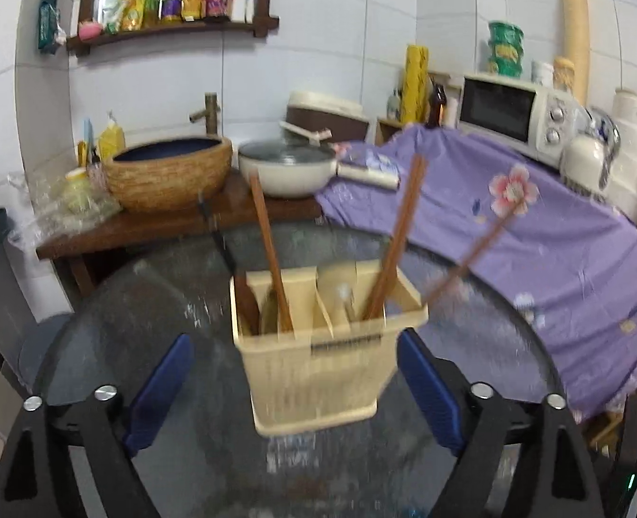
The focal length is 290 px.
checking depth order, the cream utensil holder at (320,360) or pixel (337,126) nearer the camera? cream utensil holder at (320,360)
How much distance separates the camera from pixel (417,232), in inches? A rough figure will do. 29
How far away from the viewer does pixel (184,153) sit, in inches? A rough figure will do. 33
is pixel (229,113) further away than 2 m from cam nope
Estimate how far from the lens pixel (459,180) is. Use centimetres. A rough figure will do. 83
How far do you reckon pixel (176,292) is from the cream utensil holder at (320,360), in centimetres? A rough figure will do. 33
